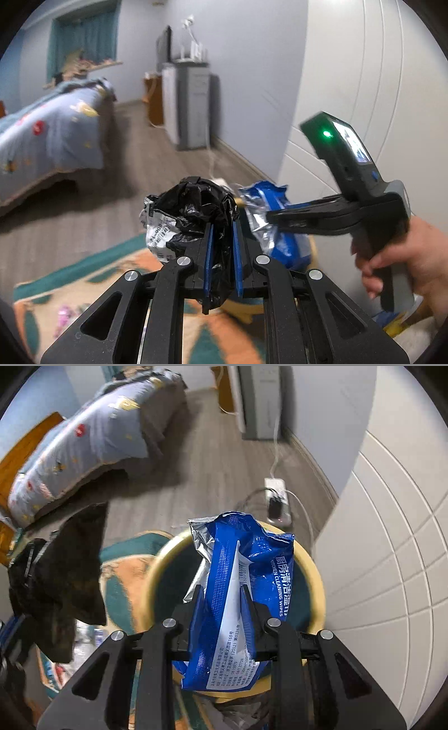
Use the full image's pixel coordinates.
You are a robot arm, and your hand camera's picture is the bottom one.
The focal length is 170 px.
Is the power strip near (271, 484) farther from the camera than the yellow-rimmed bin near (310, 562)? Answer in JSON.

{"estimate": true}

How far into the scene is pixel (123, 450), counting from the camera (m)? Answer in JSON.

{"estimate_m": 0.592}

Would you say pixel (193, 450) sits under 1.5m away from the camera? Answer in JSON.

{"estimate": true}

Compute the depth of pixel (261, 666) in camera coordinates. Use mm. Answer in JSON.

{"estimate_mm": 102}

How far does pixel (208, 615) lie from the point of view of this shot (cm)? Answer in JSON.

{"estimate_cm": 10.3}

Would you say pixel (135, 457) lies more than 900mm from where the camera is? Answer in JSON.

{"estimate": false}

